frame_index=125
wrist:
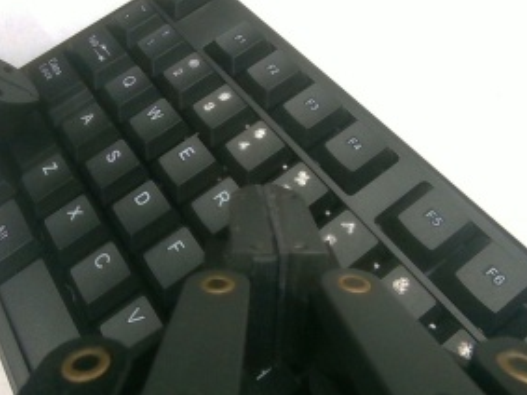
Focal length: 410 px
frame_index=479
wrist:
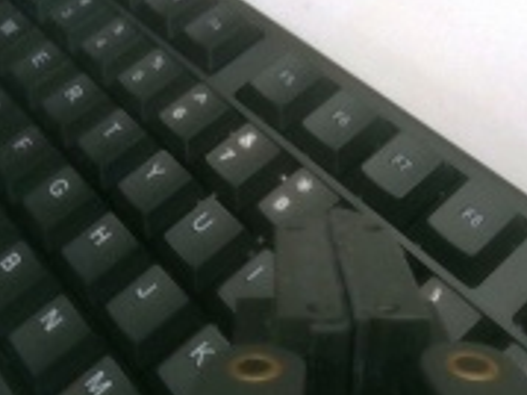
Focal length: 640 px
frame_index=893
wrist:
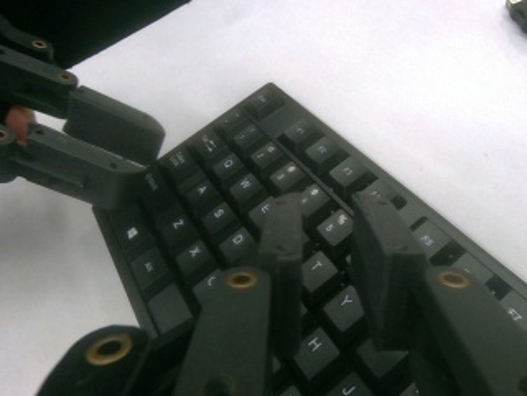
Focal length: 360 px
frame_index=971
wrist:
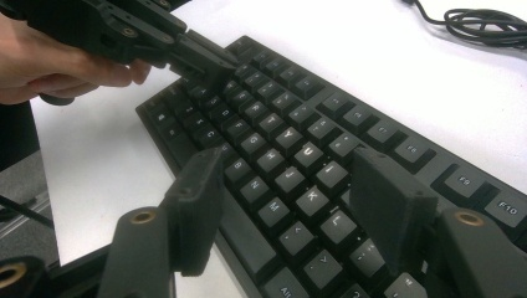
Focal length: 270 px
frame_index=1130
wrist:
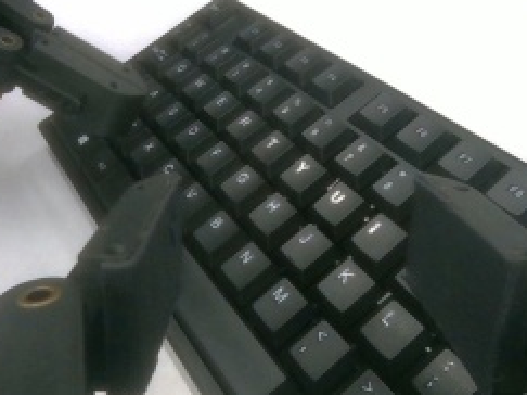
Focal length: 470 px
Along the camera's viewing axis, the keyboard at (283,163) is 18.3 cm out.
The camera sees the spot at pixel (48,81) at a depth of 17.6 cm.
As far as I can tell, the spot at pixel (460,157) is 16.1 cm from the camera.
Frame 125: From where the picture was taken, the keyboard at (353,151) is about 11.8 cm away.
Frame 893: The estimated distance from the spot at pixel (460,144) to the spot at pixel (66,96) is 19.3 cm.
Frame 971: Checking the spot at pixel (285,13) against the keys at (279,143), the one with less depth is the keys at (279,143).
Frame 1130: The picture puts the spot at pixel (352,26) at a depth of 25.2 cm.
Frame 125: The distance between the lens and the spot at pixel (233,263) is 7.4 cm.
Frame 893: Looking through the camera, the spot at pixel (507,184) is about 16.1 cm away.
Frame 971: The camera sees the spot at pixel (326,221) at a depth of 13.6 cm.
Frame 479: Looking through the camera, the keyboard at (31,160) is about 15.9 cm away.
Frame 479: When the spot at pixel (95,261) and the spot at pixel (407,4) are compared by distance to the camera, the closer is the spot at pixel (95,261).
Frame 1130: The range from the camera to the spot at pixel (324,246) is 15.7 cm.
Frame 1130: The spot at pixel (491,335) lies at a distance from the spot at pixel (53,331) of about 6.4 cm.
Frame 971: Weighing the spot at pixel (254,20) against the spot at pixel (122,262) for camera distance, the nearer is the spot at pixel (122,262).
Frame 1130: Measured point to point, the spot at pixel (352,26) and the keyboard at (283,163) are 11.2 cm apart.
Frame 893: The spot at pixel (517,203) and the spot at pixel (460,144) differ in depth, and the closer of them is the spot at pixel (517,203).
